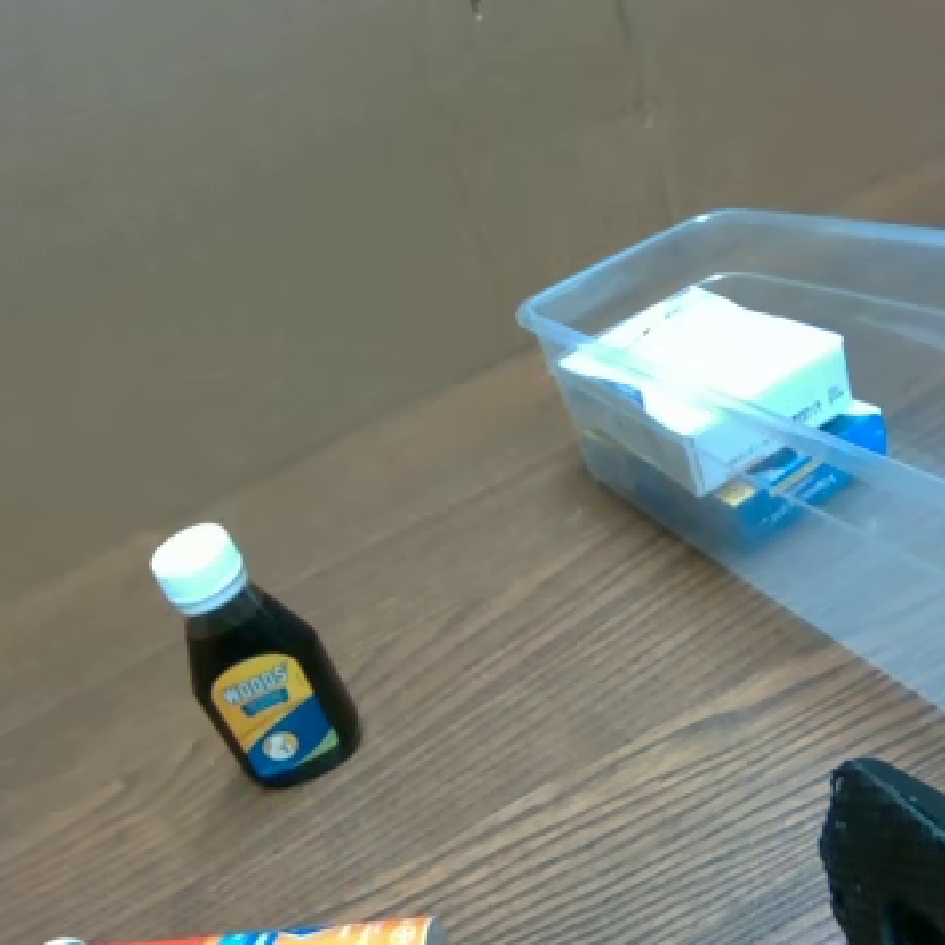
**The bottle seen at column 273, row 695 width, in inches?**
1.9 in

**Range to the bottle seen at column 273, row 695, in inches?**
12.8 in

